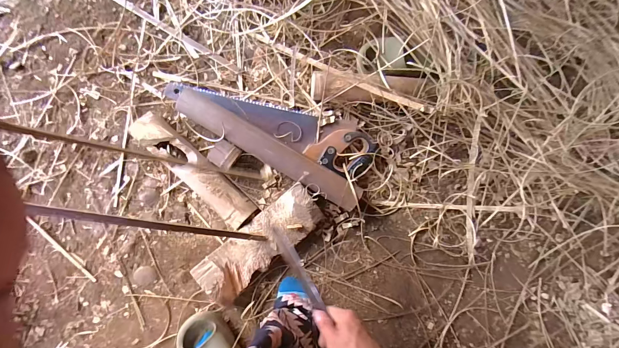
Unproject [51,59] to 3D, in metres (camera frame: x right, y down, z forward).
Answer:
(-0.586, -0.261, 0.677)

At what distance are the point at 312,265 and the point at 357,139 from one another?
31.8 cm

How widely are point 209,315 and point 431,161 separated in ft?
2.059

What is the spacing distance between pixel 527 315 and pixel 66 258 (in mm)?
1058

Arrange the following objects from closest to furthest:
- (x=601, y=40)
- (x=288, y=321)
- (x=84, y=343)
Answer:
(x=288, y=321) → (x=84, y=343) → (x=601, y=40)

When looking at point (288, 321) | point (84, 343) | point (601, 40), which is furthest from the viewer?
point (601, 40)

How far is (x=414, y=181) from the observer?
73.8 centimetres

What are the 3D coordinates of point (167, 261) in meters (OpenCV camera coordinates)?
(-0.310, 0.190, 0.650)

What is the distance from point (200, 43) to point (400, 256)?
693 millimetres

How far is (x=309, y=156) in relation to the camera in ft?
2.313

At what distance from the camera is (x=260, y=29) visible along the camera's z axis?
71.6 centimetres

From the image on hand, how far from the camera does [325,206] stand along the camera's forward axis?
71.2cm

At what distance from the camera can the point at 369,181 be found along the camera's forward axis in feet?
2.375

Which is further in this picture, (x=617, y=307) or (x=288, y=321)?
(x=617, y=307)

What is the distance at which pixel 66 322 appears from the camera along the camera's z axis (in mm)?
625

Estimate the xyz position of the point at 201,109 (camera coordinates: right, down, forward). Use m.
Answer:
(-0.231, -0.137, 0.637)

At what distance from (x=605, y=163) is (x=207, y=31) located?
100.4 centimetres

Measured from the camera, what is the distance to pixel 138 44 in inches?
27.43

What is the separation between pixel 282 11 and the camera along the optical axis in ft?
2.368

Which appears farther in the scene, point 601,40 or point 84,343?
point 601,40

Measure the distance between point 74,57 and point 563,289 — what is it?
129.0cm

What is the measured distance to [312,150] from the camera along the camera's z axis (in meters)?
0.704
